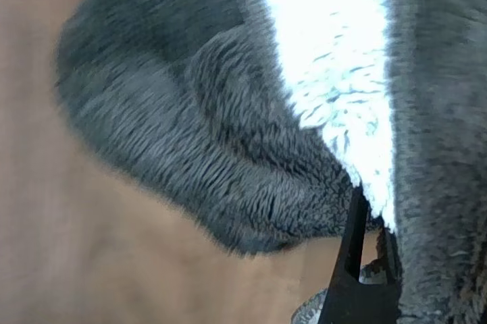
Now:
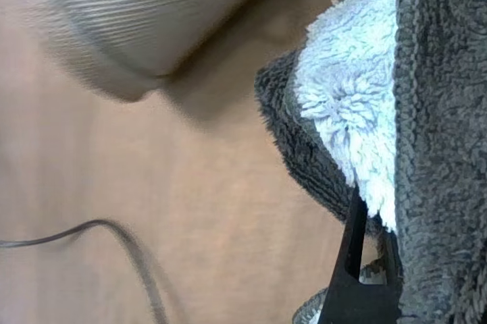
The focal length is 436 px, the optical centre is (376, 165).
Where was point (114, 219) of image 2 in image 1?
out of view
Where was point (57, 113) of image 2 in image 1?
out of view
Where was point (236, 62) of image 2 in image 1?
out of view
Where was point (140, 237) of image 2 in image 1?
out of view
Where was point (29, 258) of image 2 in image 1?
out of view
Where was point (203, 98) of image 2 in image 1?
out of view
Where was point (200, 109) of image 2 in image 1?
out of view
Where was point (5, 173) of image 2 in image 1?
out of view
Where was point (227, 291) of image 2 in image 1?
out of view
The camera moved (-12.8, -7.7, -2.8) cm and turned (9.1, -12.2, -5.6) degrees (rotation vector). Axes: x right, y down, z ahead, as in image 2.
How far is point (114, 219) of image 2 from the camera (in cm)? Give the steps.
Match in image 1: out of view, so can't triangulate
Estimated depth ≈ 43.8 cm
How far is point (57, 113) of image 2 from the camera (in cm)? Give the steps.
Match in image 1: out of view, so can't triangulate
Estimated depth ≈ 46.7 cm
